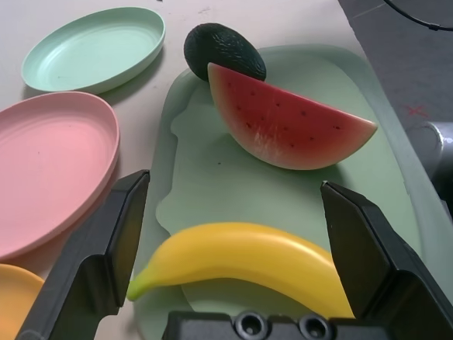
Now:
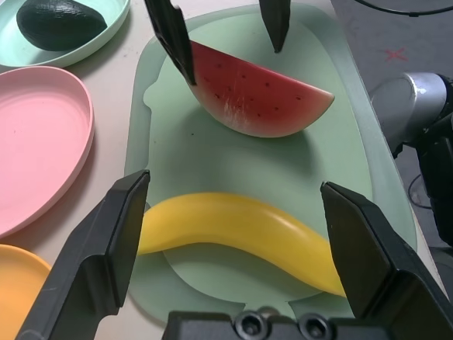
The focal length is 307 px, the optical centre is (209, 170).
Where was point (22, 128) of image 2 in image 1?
[47, 149]
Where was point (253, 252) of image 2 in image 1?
[284, 292]
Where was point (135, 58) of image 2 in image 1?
[164, 89]
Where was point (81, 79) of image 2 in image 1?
[111, 105]
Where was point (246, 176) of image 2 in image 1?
[275, 209]
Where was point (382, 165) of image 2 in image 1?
[428, 205]
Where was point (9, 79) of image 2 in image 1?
[40, 103]
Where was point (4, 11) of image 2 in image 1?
[47, 43]
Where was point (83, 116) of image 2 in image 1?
[108, 141]
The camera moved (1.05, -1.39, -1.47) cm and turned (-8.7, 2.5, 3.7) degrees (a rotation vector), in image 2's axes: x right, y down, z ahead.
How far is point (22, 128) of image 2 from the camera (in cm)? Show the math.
Same point in image 1: (47, 149)
Lens distortion: small
With the camera's turn undone = (47, 149) rotated by (8.7, -2.5, -3.7) degrees = (23, 112)
Shift in y = 112 - 128 = -16 px
Pixels from centre = 112 - 170 = -58 px
Depth = (focal length * move down - pixels from centre * move ahead) / shift = (307 * (-1.39) - (-58) * (-1.47)) / (-16) = (-426.73 - 85.26) / (-16) = -511.99 / (-16) = 32.0 cm
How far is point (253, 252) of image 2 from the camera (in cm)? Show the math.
Same point in image 1: (284, 292)
Lens distortion: small
With the camera's turn undone = (284, 292) rotated by (8.7, -2.5, -3.7) degrees = (273, 236)
Shift in x = 273 - 253 = 20 px
Pixels from centre = 273 - 209 = 64 px
Depth = (focal length * move right - pixels from centre * move ahead) / shift = (307 * 1.05 - 64 * (-1.47)) / 20 = (322.35 - (-94.08)) / 20 = 416.43 / 20 = 20.8 cm
